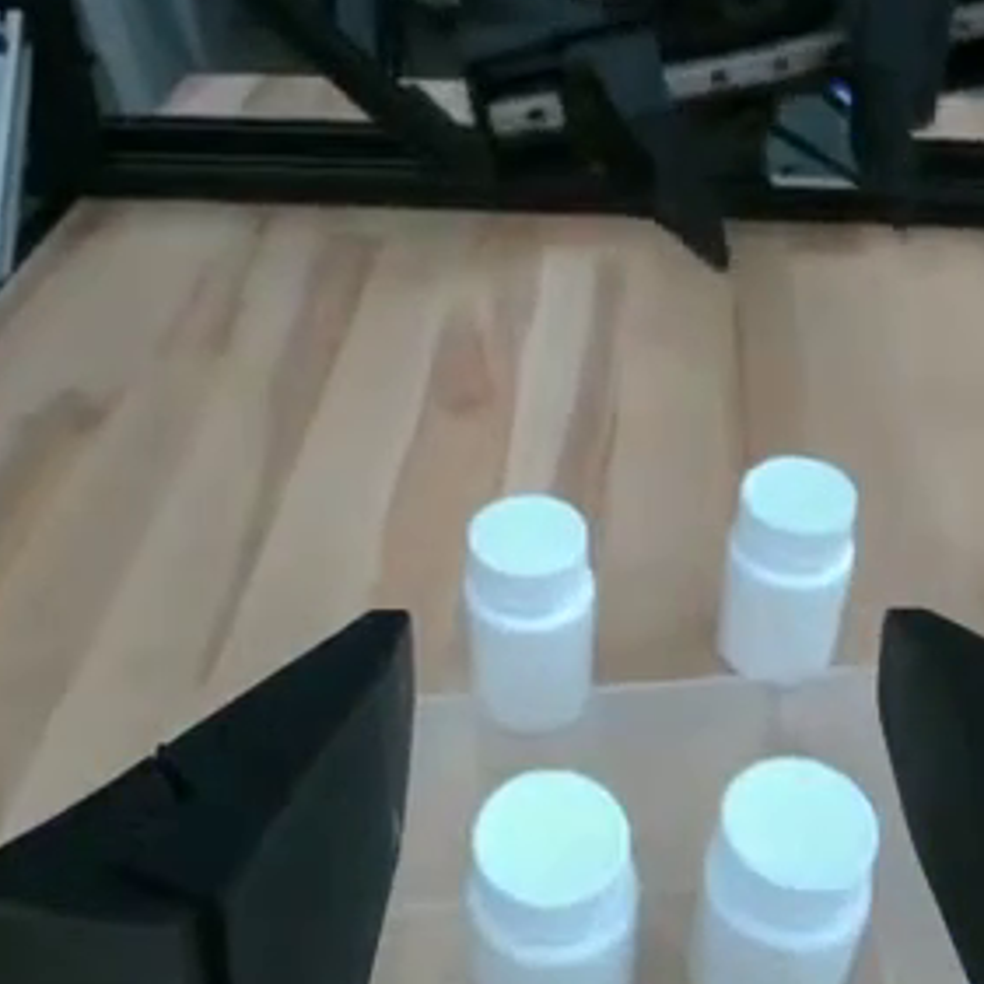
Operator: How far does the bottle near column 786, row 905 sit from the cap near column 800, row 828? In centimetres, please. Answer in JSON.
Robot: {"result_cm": 1.7}
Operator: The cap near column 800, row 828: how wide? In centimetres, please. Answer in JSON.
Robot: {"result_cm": 3.4}
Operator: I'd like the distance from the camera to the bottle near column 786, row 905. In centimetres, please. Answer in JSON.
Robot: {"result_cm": 25.1}
